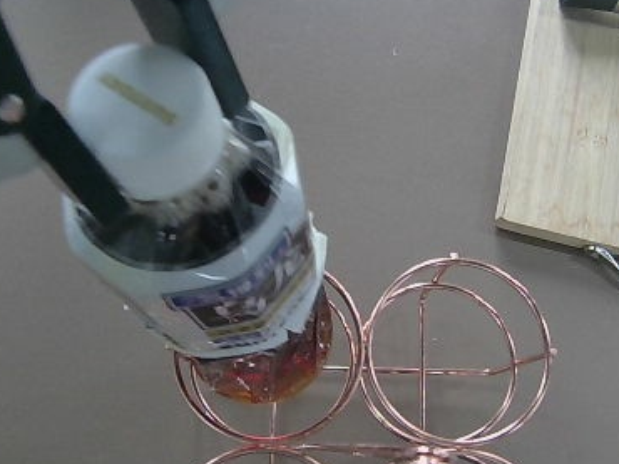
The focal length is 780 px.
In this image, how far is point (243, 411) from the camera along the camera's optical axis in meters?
0.460

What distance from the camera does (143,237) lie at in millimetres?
221

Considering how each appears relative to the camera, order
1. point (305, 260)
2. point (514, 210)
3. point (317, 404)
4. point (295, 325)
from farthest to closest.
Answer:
point (514, 210) → point (317, 404) → point (295, 325) → point (305, 260)

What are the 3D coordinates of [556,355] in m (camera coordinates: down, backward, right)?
(0.078, -0.481, 0.155)

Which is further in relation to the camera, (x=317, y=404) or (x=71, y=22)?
(x=71, y=22)

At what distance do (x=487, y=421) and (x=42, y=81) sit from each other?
14.08 inches

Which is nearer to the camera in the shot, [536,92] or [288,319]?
[288,319]

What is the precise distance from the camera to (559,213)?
49.5cm

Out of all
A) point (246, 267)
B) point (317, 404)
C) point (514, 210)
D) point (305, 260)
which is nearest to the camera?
point (246, 267)

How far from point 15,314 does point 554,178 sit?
1.135 ft

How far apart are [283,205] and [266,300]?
0.039 meters

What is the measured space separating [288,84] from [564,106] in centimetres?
18.8

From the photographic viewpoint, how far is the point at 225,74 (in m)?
0.210

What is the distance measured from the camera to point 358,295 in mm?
486

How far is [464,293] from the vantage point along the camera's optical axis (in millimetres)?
490

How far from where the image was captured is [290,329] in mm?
289

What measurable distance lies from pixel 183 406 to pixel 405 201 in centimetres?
19.0

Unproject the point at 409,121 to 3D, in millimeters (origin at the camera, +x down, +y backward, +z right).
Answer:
(-75, -527, 68)

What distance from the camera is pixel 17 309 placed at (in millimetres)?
471

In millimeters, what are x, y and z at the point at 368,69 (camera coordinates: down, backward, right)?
(-112, -538, 41)

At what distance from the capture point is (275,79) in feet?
1.741

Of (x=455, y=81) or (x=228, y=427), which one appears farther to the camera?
(x=455, y=81)

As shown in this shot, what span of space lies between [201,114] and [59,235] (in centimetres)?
31.2
